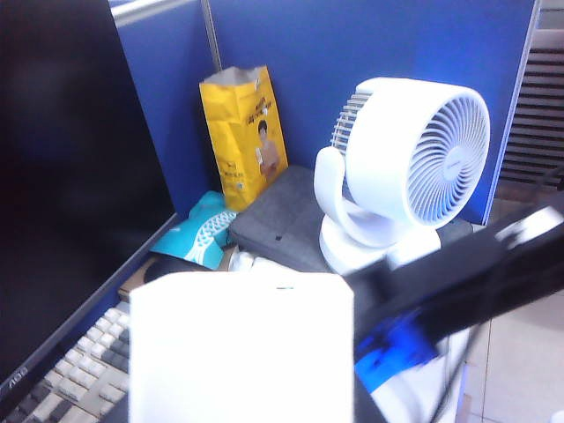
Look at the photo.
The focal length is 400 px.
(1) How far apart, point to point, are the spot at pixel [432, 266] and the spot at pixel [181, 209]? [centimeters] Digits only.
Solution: 68.4
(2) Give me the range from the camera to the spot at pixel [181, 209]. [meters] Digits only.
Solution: 0.877
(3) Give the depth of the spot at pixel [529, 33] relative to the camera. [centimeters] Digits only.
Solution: 61.0
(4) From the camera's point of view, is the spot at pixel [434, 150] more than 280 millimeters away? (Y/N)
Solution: Y
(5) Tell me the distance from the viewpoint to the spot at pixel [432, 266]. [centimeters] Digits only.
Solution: 28.3
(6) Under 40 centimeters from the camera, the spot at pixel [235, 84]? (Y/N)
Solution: N
